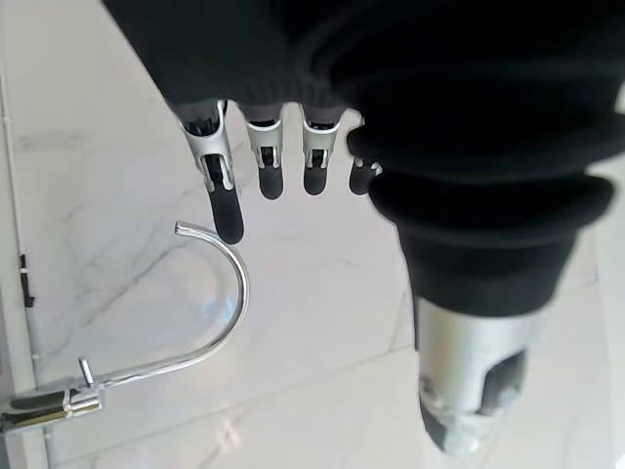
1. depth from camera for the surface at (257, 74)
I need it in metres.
0.068 m
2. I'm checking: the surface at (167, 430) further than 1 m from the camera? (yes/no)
no
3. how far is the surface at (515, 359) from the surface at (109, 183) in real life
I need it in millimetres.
595 mm
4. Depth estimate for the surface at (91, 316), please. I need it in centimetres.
47.9 cm
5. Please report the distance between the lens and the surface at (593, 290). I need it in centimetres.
100.6 cm
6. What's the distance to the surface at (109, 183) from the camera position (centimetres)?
49.8 cm
